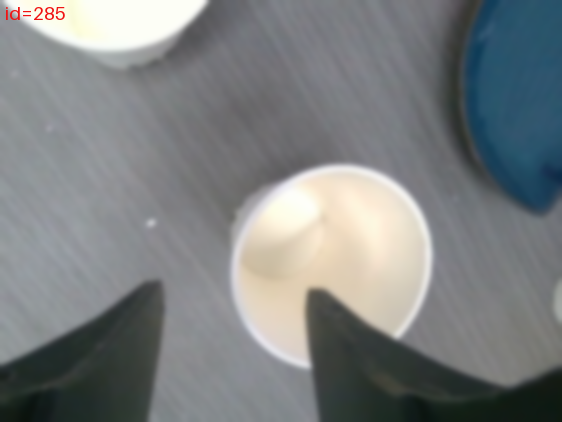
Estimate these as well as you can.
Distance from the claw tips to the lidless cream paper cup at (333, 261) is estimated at 0.145 m.
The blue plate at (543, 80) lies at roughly 0.296 m from the camera.
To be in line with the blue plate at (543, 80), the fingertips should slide 0.200 m to the right.
